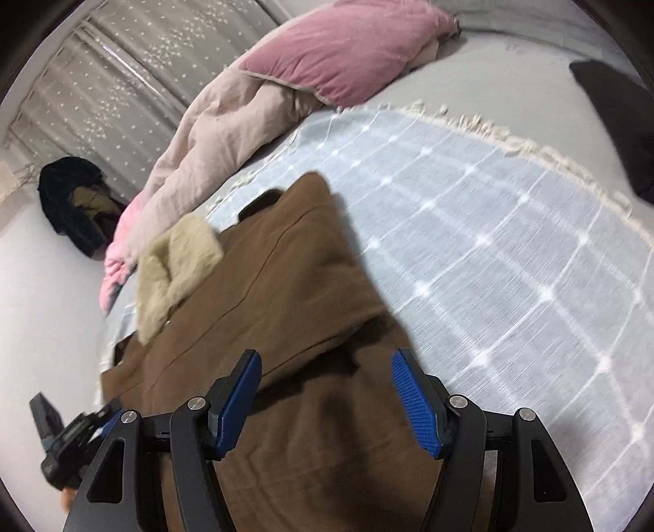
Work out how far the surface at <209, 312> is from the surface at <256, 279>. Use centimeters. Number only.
8.0

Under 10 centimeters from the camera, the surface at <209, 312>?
no

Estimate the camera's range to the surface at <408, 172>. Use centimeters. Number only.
25.5

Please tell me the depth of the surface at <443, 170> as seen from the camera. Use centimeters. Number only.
23.1

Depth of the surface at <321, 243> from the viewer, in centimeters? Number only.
21.1

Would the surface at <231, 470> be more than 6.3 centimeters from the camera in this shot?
yes

